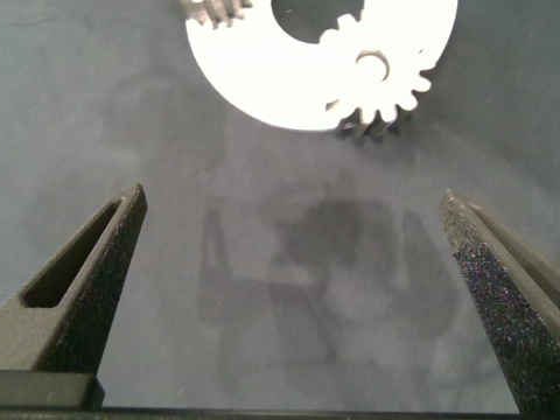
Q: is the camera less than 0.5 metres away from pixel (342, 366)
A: Yes.
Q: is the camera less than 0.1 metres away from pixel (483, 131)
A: No.
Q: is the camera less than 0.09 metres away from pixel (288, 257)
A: No.
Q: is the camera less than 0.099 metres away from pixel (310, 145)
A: No.
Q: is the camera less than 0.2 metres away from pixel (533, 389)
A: Yes.
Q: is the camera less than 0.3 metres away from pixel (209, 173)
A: Yes.
